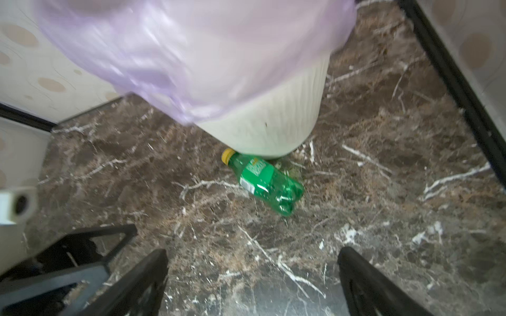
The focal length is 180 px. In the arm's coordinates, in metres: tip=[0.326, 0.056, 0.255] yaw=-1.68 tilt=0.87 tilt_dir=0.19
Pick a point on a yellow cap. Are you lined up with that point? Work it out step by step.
Yellow cap: at (227, 153)
Where the gripper would land if lowered straight down: (295, 235)
Error right in the picture ~ -0.112 m
Error up in the picture ~ 0.139 m
Picture right, in the arm's axes = (cos(yaw), sin(yaw)) = (cos(-1.68), sin(-1.68)) = (-0.109, -0.994)
Picture up, in the arm's axes = (-sin(yaw), cos(yaw)) = (0.994, -0.109)
Move = error right * picture right + error up * picture up = -0.112 * (-0.109, -0.994) + 0.139 * (0.994, -0.109) = (0.150, 0.096) m
New position = tip + move = (0.326, 0.056) + (0.150, 0.096) = (0.476, 0.152) m
Distance to move = sqrt(0.150**2 + 0.096**2) = 0.178 m
Lined up (within 0.02 m)? 0.178 >= 0.02, so no
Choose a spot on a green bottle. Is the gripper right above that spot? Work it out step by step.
Green bottle: at (257, 174)
Where the gripper would land if lowered straight down: (295, 235)
Error right in the picture ~ -0.049 m
Error up in the picture ~ 0.089 m
Picture right, in the arm's axes = (cos(yaw), sin(yaw)) = (cos(-1.68), sin(-1.68)) = (-0.109, -0.994)
Picture up, in the arm's axes = (-sin(yaw), cos(yaw)) = (0.994, -0.109)
Move = error right * picture right + error up * picture up = -0.049 * (-0.109, -0.994) + 0.089 * (0.994, -0.109) = (0.094, 0.039) m
New position = tip + move = (0.326, 0.056) + (0.094, 0.039) = (0.420, 0.095) m
Distance to move = sqrt(0.094**2 + 0.039**2) = 0.102 m
Lined up (within 0.02 m)? 0.102 >= 0.02, so no
